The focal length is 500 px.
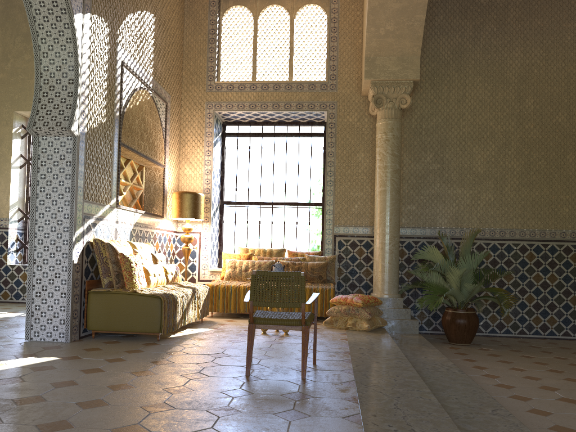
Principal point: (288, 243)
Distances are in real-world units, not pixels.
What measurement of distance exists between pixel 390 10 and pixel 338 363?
763 centimetres

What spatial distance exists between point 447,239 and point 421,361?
398cm

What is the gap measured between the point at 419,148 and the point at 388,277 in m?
3.30

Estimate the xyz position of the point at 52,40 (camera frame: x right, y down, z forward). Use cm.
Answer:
(-353, -305, 746)

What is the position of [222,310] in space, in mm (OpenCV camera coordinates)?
(-1440, 1459, 10943)

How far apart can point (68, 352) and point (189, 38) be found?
8874mm

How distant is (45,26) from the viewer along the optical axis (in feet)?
24.3

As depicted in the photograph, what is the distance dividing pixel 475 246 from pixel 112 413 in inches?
382

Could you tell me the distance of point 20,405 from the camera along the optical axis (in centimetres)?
439

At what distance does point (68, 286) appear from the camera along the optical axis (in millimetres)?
7432

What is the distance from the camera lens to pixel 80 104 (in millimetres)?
7625

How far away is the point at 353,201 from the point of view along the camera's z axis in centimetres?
1209

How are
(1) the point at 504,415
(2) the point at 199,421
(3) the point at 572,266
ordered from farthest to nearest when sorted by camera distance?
(3) the point at 572,266, (1) the point at 504,415, (2) the point at 199,421

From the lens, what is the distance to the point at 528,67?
38.7ft

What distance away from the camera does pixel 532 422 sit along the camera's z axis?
215 inches

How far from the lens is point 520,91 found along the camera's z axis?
11790mm

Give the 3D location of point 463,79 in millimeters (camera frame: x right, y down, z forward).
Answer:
(4196, -3933, 11928)

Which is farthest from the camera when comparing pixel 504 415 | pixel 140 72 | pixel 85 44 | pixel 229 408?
pixel 140 72

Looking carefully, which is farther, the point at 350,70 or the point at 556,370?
the point at 350,70

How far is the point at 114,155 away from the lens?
29.0 ft

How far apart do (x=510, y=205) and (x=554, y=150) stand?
64.6 inches

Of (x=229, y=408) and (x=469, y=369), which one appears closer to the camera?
(x=229, y=408)

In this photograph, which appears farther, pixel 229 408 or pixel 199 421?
pixel 229 408
